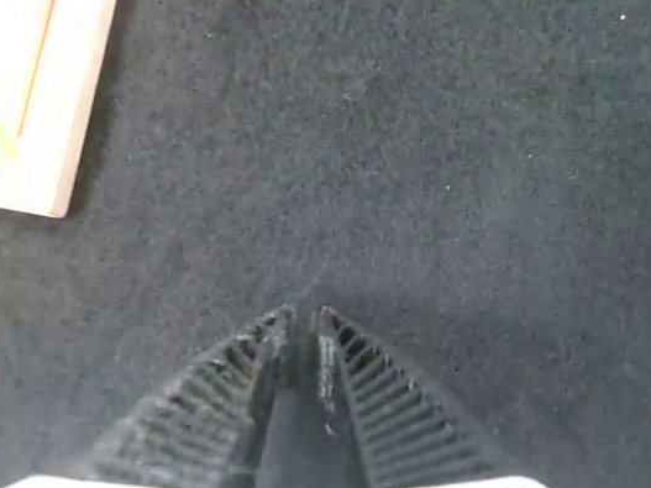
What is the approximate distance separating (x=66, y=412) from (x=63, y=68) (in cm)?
8.2

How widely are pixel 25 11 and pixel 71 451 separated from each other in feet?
0.350

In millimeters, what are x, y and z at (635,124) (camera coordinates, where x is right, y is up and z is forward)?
(79, 31, 142)

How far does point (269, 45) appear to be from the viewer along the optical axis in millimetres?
142

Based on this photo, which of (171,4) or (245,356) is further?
(171,4)

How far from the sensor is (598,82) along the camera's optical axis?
0.142 m

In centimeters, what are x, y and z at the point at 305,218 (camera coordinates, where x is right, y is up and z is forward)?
(-0.5, 0.7, 14.1)

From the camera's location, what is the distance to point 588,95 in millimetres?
142

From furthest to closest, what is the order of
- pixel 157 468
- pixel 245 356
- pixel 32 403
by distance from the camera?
pixel 32 403 → pixel 245 356 → pixel 157 468

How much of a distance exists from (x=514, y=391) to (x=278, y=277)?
0.213 feet

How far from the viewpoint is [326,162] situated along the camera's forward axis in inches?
5.55

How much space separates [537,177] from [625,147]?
0.024 metres

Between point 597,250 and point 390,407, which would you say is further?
point 597,250

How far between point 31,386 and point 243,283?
0.056 metres

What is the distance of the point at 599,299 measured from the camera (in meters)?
0.140

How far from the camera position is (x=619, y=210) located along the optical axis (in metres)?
0.141

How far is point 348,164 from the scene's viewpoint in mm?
141

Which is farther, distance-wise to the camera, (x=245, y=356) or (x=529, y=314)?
(x=529, y=314)

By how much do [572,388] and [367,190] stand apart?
0.232 ft

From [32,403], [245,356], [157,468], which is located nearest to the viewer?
[157,468]

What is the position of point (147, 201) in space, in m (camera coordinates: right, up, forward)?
(-0.044, 0.010, 0.140)

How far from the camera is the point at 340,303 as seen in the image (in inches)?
5.48

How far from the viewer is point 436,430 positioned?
0.090 metres
